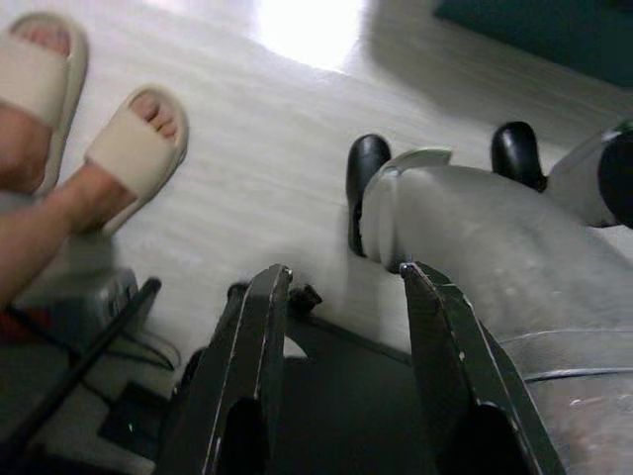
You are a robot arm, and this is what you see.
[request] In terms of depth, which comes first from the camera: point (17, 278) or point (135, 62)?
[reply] Point (17, 278)
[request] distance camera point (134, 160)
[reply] 58.0 cm
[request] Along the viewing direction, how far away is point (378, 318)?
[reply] 68.3 cm
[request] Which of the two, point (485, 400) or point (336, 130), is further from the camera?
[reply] Point (336, 130)
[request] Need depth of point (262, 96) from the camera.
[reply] 60.6 cm
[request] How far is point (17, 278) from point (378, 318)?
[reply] 50.9 cm
